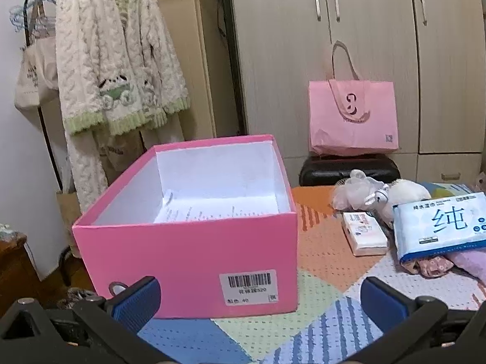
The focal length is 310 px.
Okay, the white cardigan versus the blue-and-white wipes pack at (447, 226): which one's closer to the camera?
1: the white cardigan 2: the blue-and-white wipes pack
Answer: 2
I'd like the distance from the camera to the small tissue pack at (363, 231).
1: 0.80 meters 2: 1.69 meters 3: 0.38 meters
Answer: 3
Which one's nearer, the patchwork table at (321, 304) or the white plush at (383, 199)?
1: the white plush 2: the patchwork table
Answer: 2
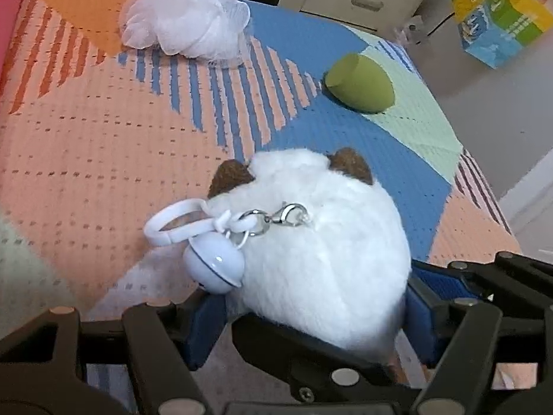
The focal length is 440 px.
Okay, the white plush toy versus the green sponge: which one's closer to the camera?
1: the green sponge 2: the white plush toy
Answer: 2
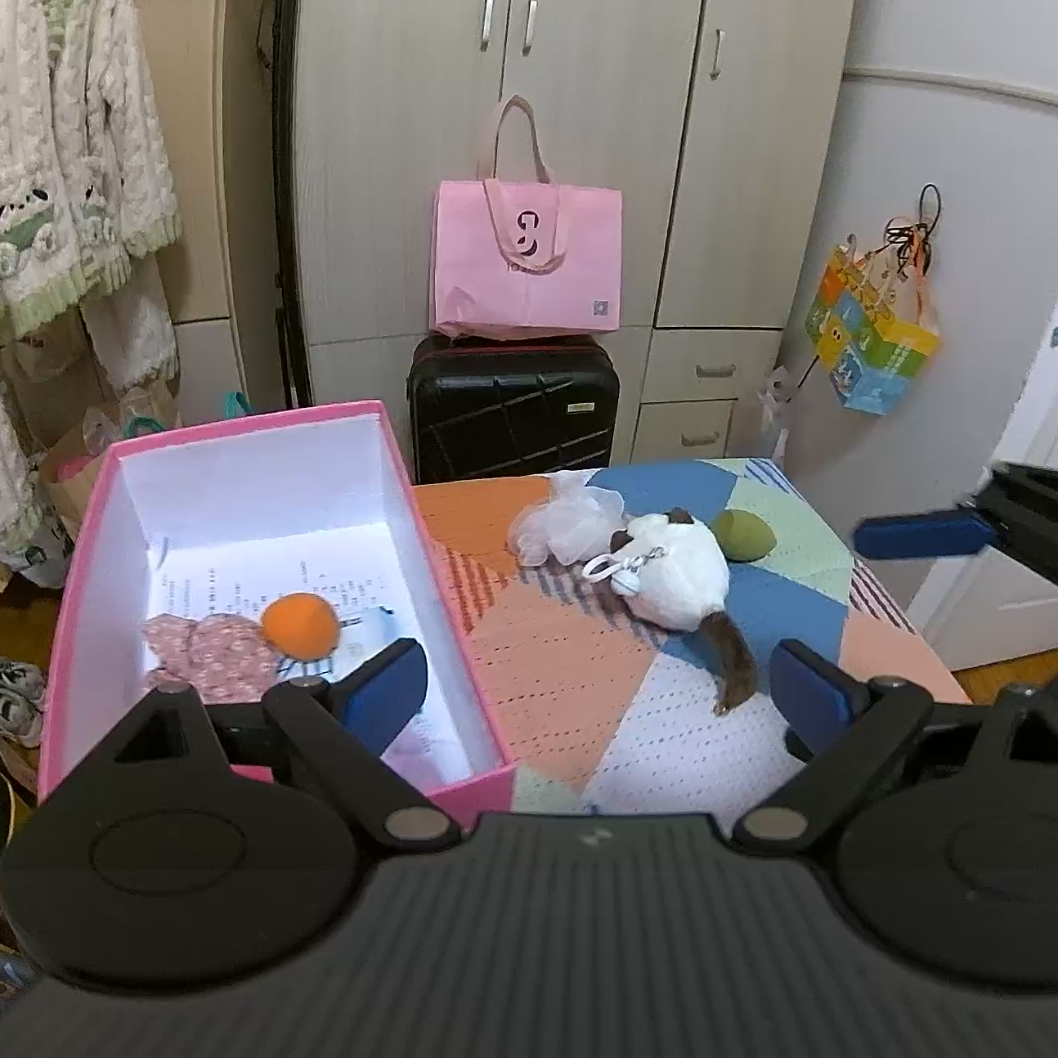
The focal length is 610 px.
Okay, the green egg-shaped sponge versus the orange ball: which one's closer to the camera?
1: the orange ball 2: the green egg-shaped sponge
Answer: 1
